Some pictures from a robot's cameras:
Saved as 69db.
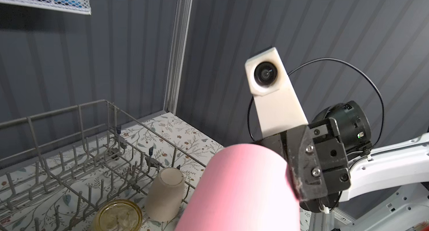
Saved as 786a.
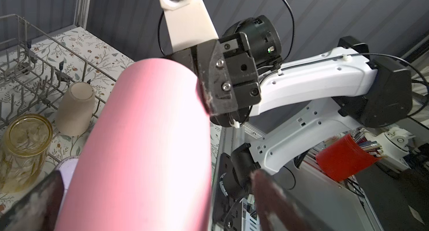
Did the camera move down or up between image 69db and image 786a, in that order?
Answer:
Down
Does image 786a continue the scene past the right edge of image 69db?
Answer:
Yes
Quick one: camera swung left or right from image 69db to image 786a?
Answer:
Right
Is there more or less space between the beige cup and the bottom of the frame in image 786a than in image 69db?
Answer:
More
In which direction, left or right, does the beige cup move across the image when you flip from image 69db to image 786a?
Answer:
Left
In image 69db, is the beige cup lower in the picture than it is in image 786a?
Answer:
Yes
